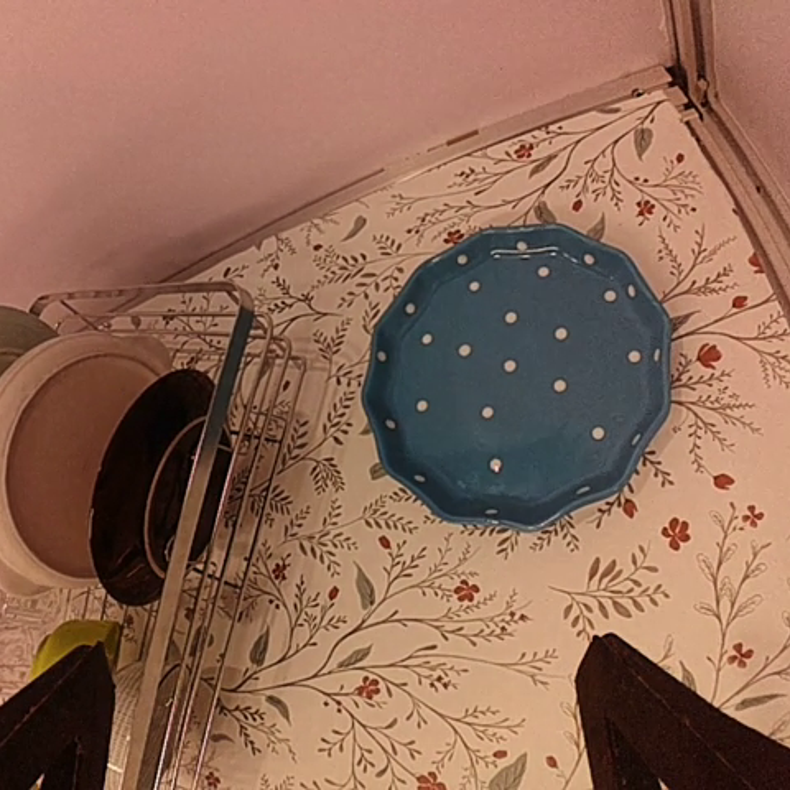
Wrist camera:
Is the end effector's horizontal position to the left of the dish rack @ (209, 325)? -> no
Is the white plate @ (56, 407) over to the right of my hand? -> no
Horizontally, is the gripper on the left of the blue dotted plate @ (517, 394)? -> yes
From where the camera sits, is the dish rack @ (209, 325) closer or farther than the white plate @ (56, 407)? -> farther
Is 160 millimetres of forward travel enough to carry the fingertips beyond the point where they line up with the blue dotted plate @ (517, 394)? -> no
